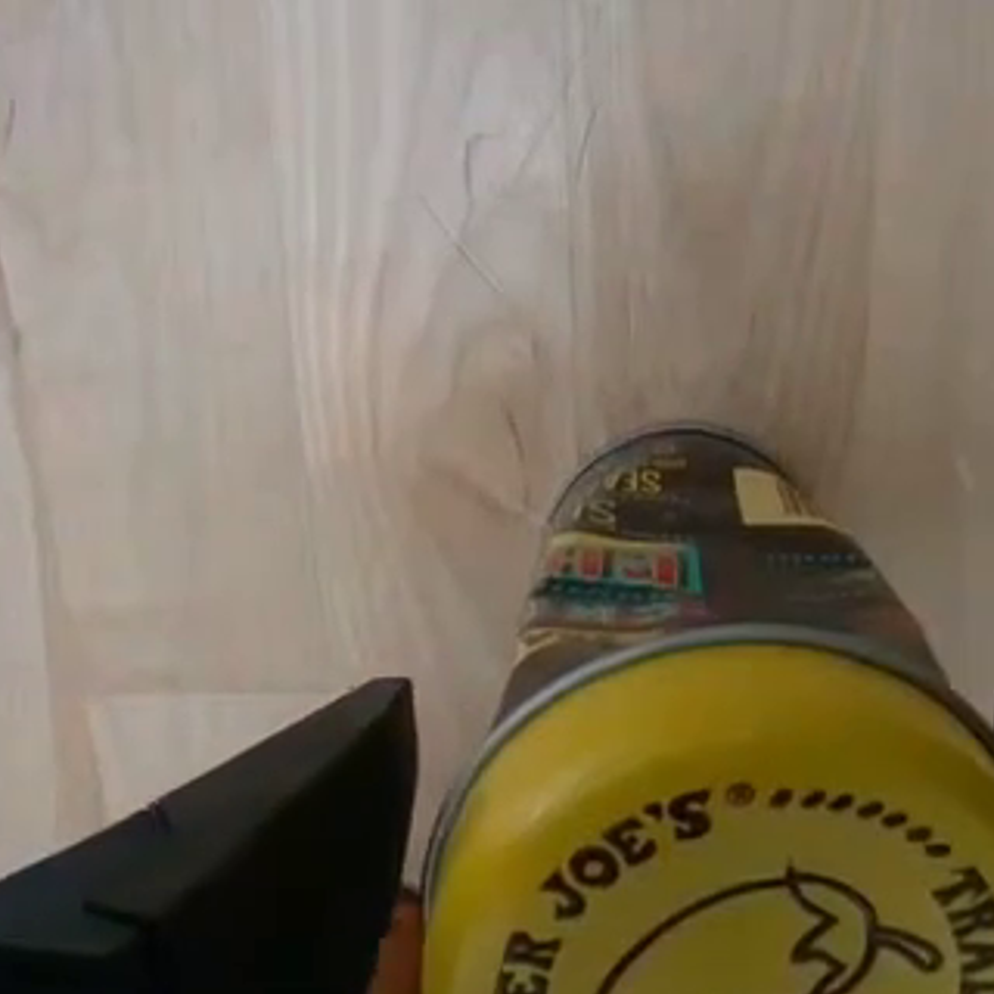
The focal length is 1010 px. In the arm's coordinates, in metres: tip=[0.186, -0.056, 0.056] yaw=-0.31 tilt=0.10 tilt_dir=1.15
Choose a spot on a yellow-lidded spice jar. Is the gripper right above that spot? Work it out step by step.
Yellow-lidded spice jar: at (743, 868)
Spot straight below the gripper: (704, 738)
Offset right in the picture ~ -0.001 m
Offset up in the picture ~ 0.008 m (as if seen from straight overhead; perspective puts the point's pixel below the landing spot)
Picture right, in the arm's axes = (cos(yaw), sin(yaw)) = (cos(-0.31), sin(-0.31)) = (0.952, -0.305)
Picture up, in the arm's axes = (-sin(yaw), cos(yaw)) = (0.305, 0.952)
Move = offset right * picture right + offset up * picture up = -0.001 * (0.952, -0.305) + 0.008 * (0.305, 0.952) = (0.001, 0.008) m
Target = tip + move = (0.186, -0.056) + (0.001, 0.008) = (0.187, -0.048) m
Distance to move = sqrt(0.001**2 + 0.008**2) = 0.008 m
Lined up (within 0.02 m)? 0.008 < 0.02, so yes
